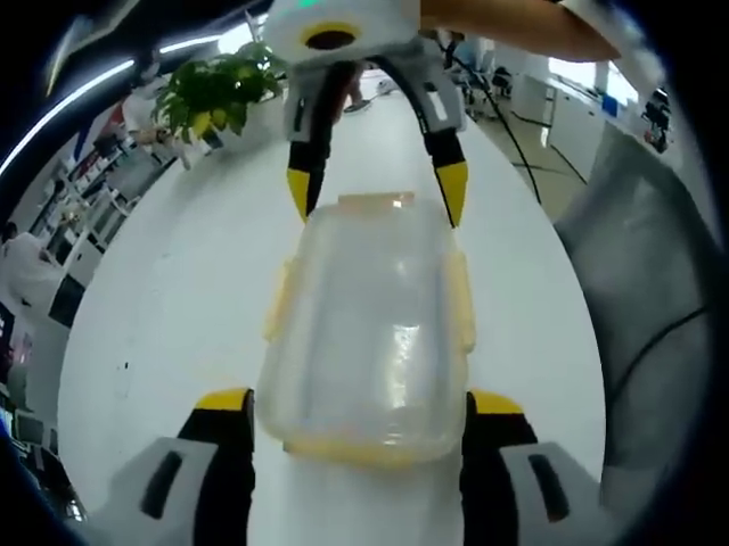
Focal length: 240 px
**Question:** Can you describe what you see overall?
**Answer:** A translucent plastic container with yellowish clips sits in the middle of the view, with my black and yellow gripper fingers near its lower corners and another similar gripper at its far end. A leafy green plant with yellow fruit-like shapes stands towards the back left. Beyond that is a bright, busy room with long ceiling lights, desks and people.

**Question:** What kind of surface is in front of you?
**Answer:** A smooth white tabletop.

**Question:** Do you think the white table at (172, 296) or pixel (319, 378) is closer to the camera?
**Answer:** pixel (319, 378)

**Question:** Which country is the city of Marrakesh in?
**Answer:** Marrakesh is in Morocco.

